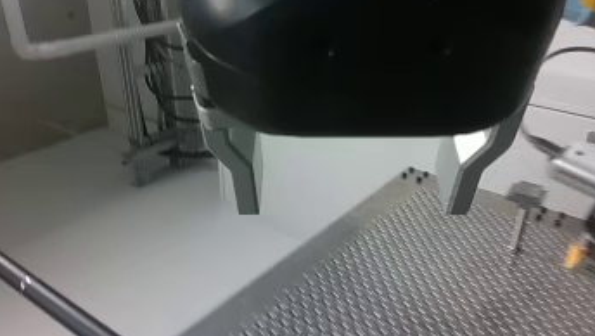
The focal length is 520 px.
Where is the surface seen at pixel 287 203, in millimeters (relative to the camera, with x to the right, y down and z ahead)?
(-35, 131, 1930)

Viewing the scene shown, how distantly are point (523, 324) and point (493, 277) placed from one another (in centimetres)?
8.9

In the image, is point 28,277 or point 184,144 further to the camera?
point 184,144

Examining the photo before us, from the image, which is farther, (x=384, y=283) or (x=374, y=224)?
(x=374, y=224)

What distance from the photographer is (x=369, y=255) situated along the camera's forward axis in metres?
0.74

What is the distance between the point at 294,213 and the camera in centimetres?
192.9

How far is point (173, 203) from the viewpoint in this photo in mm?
2260

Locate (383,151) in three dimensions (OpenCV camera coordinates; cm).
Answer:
(26.0, -5.0, 158.8)

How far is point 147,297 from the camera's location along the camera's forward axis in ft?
5.62

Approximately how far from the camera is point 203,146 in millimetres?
2508

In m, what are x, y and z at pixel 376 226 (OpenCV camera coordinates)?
(0.123, 0.091, 0.817)

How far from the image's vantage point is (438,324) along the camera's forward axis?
24.45 inches

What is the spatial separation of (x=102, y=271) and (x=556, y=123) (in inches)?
58.84

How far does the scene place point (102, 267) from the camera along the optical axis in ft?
6.10

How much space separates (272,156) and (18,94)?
4.678 feet

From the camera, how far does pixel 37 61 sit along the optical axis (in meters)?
2.56

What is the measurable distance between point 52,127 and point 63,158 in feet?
0.70

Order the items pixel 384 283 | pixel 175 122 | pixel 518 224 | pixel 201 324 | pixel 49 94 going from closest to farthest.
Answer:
pixel 201 324 → pixel 384 283 → pixel 518 224 → pixel 175 122 → pixel 49 94

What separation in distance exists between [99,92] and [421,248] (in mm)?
2498

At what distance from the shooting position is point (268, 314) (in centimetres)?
63.3

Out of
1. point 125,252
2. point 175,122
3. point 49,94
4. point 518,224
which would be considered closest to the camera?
point 518,224

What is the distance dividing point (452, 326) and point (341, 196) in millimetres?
1143

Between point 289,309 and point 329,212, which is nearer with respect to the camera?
point 289,309
